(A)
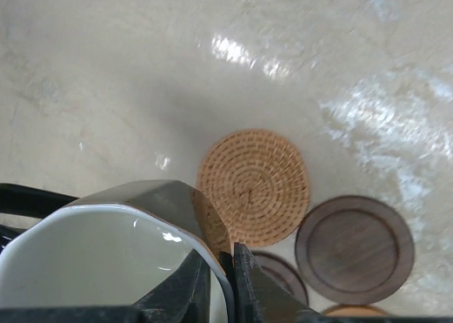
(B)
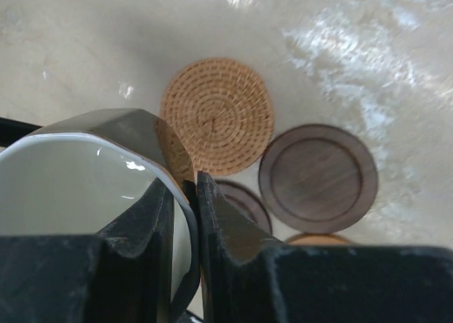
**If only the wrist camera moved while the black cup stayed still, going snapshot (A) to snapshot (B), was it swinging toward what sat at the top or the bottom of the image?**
the bottom

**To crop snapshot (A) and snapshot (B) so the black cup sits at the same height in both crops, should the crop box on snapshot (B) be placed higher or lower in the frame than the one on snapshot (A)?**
higher

